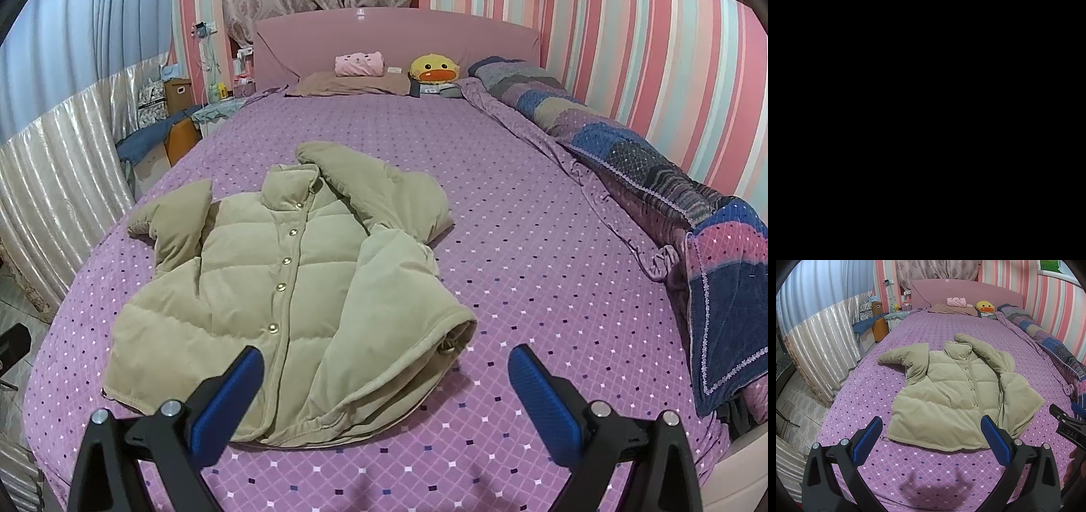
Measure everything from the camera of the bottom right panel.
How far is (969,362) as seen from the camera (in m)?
0.552

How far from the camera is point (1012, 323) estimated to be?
1.119 m

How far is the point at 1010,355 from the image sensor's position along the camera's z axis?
1.666 feet

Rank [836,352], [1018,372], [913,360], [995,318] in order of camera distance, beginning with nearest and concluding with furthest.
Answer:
[913,360], [1018,372], [836,352], [995,318]

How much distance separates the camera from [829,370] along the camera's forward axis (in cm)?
102.8

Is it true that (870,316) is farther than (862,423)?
Yes

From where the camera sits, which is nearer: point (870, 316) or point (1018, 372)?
point (1018, 372)

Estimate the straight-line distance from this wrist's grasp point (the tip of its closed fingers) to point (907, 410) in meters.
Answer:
0.243

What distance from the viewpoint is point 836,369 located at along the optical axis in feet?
3.750

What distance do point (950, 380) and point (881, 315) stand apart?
6.501 ft

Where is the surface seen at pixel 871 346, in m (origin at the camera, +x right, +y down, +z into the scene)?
(-0.976, -0.638, 1.789)

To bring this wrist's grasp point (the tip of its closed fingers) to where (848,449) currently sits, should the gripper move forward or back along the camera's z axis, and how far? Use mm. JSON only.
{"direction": "back", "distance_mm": 70}

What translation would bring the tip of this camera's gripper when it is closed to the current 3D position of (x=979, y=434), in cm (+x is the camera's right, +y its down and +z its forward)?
(14.0, 10.4, 16.5)

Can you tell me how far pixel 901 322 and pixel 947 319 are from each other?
0.506m

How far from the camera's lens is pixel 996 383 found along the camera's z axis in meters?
0.450

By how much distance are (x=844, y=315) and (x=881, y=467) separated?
5.367 feet

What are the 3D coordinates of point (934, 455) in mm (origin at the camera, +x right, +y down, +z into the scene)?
(14, 218, 319)

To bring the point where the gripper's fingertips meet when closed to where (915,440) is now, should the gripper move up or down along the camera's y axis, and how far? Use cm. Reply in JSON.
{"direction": "down", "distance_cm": 13.0}

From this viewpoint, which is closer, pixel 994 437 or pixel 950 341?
pixel 994 437

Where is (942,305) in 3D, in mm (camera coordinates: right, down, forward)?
(194, -1160, 1489)

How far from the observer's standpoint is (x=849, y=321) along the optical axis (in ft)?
3.813

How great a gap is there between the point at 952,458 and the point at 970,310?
1759 mm

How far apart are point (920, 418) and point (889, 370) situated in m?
0.382

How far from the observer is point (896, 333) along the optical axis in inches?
38.13

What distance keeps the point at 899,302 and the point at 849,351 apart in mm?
1242

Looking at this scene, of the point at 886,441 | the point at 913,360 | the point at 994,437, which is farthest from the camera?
the point at 913,360

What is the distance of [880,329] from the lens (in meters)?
1.733
